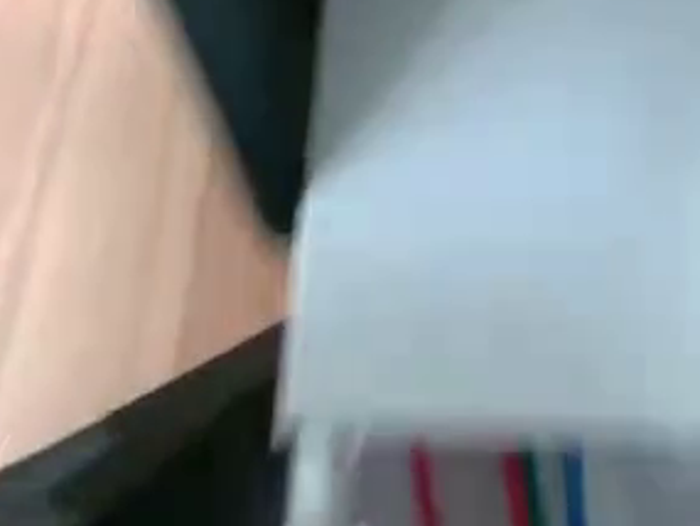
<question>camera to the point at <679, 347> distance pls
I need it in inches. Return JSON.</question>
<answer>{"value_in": 2.8}</answer>
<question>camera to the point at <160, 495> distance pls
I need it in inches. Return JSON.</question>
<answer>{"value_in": 2.8}</answer>
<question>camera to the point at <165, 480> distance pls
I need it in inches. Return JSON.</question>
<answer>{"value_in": 2.8}</answer>
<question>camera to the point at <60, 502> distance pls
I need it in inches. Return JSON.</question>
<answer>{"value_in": 2.5}</answer>
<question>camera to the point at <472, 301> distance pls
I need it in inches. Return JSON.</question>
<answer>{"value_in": 3.0}</answer>
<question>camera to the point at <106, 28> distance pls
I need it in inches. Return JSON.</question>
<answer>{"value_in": 6.0}</answer>
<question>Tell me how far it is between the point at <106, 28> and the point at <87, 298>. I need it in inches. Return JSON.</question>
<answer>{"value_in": 2.0}</answer>
